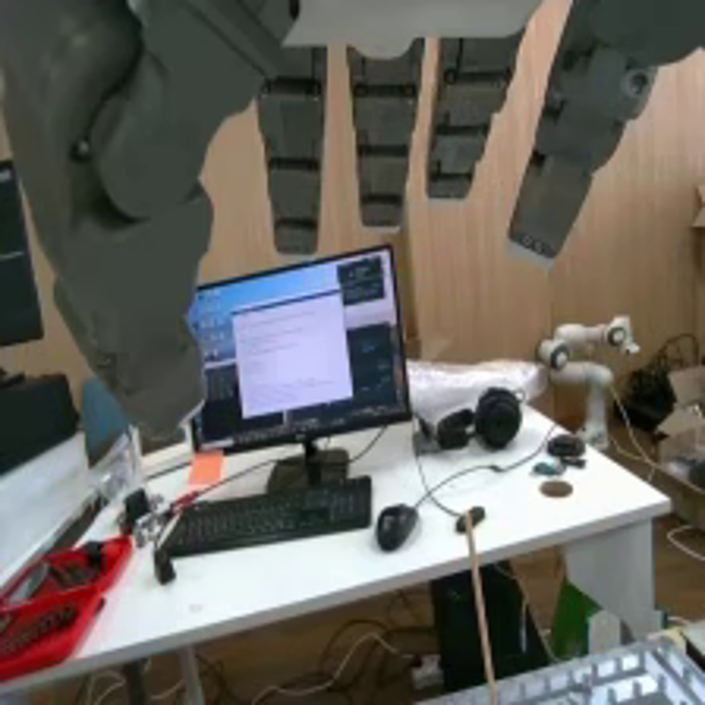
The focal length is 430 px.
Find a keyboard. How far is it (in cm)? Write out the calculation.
Pixel: (347, 505)
Opposite edges: (169, 535), (371, 501)
Size in pixels = √((371 − 169)² + (535 − 501)²) = 205 px
Real size ≈ 43.8 cm
Distance = focal length × real size ÷ size in pixels = 430 × 43.8 ÷ 205 = 91.9 cm
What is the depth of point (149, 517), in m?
1.011
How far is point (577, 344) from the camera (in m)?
2.589
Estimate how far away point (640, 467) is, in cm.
244.5
